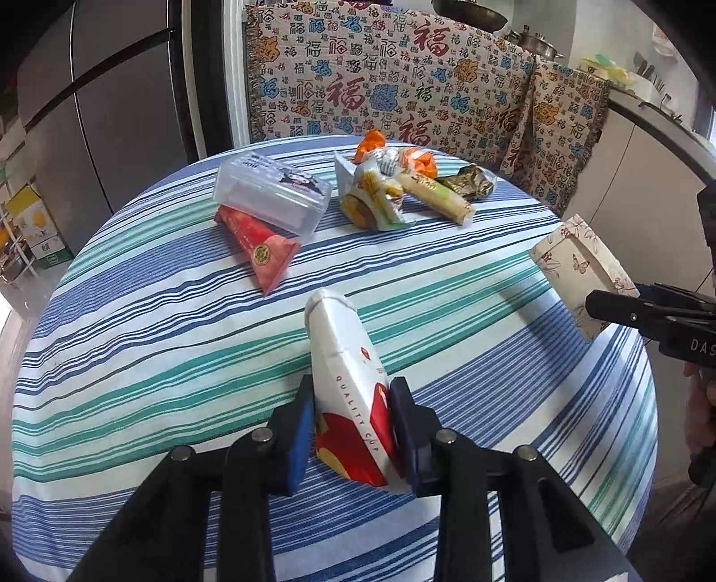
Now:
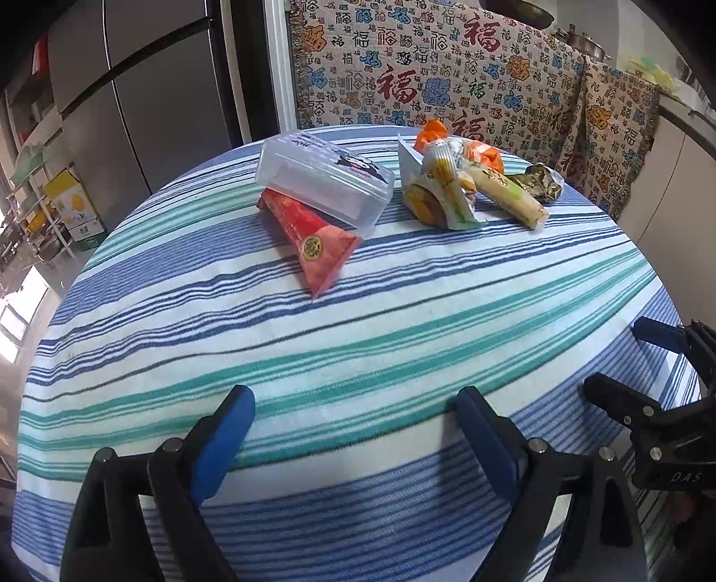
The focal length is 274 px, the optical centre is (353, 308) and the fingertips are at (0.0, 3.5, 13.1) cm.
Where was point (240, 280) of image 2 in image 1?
[204, 285]
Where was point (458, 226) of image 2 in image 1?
[388, 227]
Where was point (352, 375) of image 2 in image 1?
[298, 354]
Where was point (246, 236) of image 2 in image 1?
[207, 247]
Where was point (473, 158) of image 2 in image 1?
[407, 165]
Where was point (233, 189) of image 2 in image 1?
[193, 204]
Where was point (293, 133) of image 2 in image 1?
[245, 154]
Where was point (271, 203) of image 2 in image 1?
[227, 218]
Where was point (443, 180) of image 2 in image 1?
[370, 190]
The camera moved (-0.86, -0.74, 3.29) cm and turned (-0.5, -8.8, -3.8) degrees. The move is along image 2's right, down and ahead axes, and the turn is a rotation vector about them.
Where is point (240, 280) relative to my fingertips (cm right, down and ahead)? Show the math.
In image 1: (204, 285)
Lens distortion: too large to triangulate
Estimated depth ≈ 16.0 cm
Right of the camera ≈ -7.0 cm
Down from the camera ≈ -1.7 cm
From the fingertips = (right, down, depth) - fingertips = (-7.0, -1.7, 16.0) - (0.0, 3.5, 13.1) = (-7.0, -5.2, 2.9) cm
Would closing now pinch that exact spot? no
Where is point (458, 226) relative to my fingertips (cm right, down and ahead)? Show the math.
In image 1: (388, 227)
Lens distortion: too large to triangulate
Estimated depth ≈ 17.4 cm
Right of the camera ≈ 7.3 cm
Down from the camera ≈ -5.7 cm
From the fingertips = (right, down, depth) - fingertips = (7.3, -5.7, 17.4) - (0.0, 3.5, 13.1) = (7.3, -9.2, 4.3) cm
Would closing now pinch that exact spot? no
